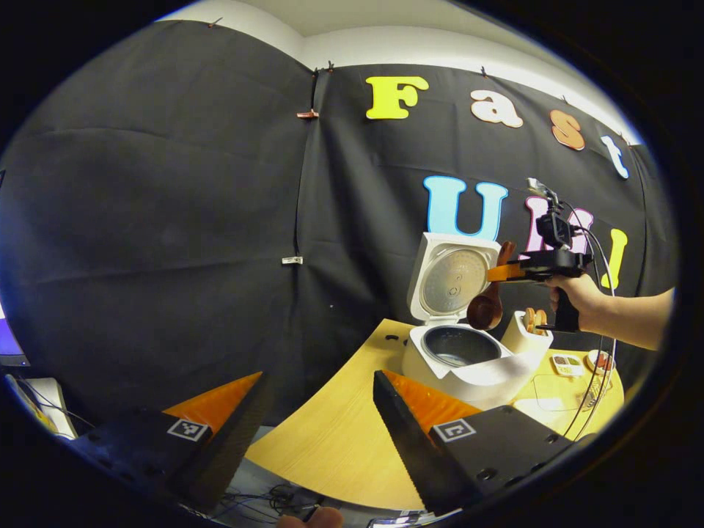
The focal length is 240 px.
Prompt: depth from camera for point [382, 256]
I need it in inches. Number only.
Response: 37.5

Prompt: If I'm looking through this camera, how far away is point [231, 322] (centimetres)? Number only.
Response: 70.0

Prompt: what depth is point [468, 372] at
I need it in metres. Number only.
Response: 0.344

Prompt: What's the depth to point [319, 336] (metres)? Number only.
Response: 1.086

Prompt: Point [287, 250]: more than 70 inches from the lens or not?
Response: nope

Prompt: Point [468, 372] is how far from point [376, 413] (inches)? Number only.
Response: 9.0

